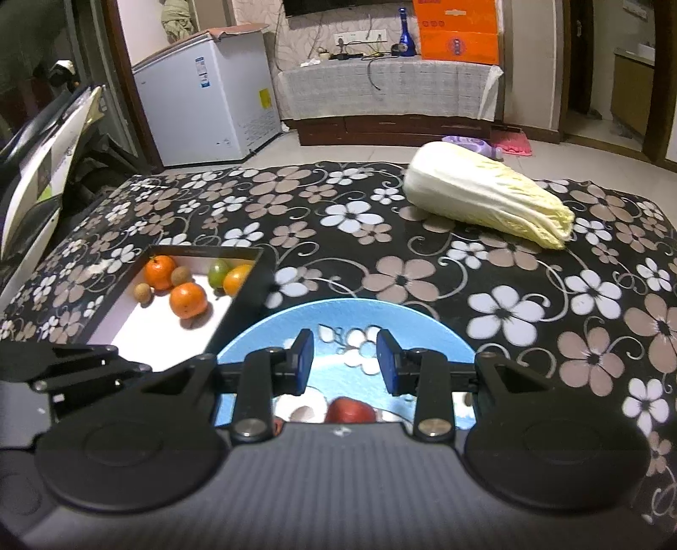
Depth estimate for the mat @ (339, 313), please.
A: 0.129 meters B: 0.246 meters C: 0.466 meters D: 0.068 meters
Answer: B: 0.246 meters
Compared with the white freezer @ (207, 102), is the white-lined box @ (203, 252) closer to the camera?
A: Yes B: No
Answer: A: Yes
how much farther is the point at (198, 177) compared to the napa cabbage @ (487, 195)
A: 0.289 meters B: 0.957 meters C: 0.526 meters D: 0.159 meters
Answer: A: 0.289 meters
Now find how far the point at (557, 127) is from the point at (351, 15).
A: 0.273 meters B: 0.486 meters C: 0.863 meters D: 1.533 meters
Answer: D: 1.533 meters
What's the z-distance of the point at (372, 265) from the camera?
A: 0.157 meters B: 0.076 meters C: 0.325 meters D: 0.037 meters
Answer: C: 0.325 meters
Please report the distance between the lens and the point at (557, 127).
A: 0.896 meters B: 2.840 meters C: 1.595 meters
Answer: C: 1.595 meters
